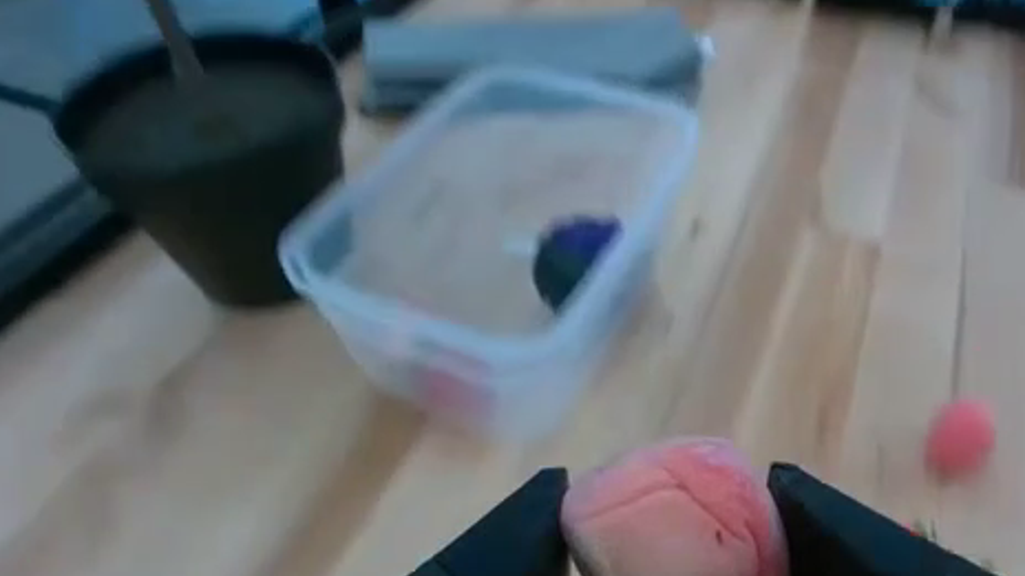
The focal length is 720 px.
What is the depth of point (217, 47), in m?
0.357
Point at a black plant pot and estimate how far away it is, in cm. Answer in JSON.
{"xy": [210, 193], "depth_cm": 29.3}
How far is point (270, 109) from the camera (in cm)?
33.6
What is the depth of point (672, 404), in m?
0.330
